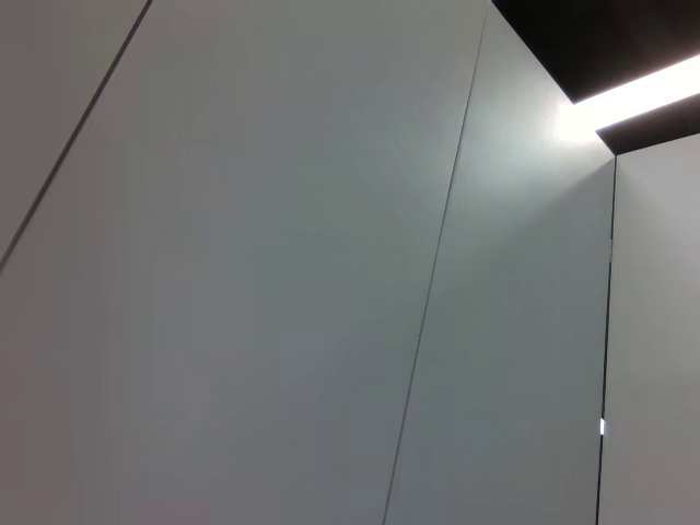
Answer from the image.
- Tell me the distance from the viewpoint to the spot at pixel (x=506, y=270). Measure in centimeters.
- 88.7 centimeters
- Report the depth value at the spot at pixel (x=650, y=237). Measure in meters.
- 1.102 meters
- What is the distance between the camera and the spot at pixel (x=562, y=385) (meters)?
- 0.936 meters
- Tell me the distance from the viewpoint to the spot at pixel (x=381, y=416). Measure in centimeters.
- 65.6 centimeters
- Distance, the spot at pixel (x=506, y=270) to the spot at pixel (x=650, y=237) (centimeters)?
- 36.1 centimeters
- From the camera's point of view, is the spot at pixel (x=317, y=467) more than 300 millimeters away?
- Yes
